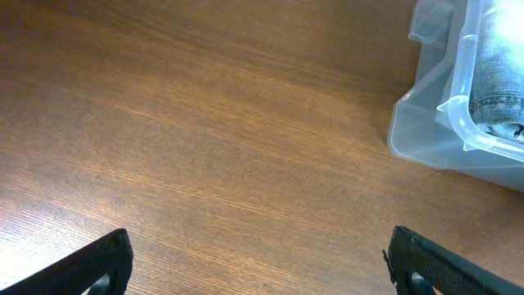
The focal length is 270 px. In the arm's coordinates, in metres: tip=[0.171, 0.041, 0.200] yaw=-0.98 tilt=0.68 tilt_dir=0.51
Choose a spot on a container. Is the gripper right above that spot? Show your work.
Container: at (435, 138)
Where the gripper would land: (248, 218)
Error right in the picture ~ 0.177 m
Error up in the picture ~ 0.079 m
Picture right, in the arm's axes = (cos(yaw), sin(yaw)) = (cos(-0.98), sin(-0.98)) = (0.557, -0.830)
Picture up, in the arm's axes = (-sin(yaw), cos(yaw)) = (0.830, 0.557)
Move = error right * picture right + error up * picture up = 0.177 * (0.557, -0.830) + 0.079 * (0.830, 0.557) = (0.164, -0.103) m
Target = tip + move = (0.171, 0.041) + (0.164, -0.103) = (0.335, -0.062) m
Distance to move = sqrt(0.164**2 + (-0.103)**2) = 0.194 m
Lined up (within 0.02 m)? 0.194 >= 0.02, so no
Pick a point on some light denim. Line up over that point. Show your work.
Light denim: at (497, 91)
Where the gripper would land: (248, 218)
Error right in the picture ~ 0.186 m
Error up in the picture ~ 0.102 m
Picture right, in the arm's axes = (cos(yaw), sin(yaw)) = (cos(-0.98), sin(-0.98)) = (0.557, -0.830)
Picture up, in the arm's axes = (-sin(yaw), cos(yaw)) = (0.830, 0.557)
Move = error right * picture right + error up * picture up = 0.186 * (0.557, -0.830) + 0.102 * (0.830, 0.557) = (0.188, -0.098) m
Target = tip + move = (0.171, 0.041) + (0.188, -0.098) = (0.359, -0.057) m
Distance to move = sqrt(0.188**2 + (-0.098)**2) = 0.212 m
Lined up before the move (within 0.02 m)? 0.212 >= 0.02, so no
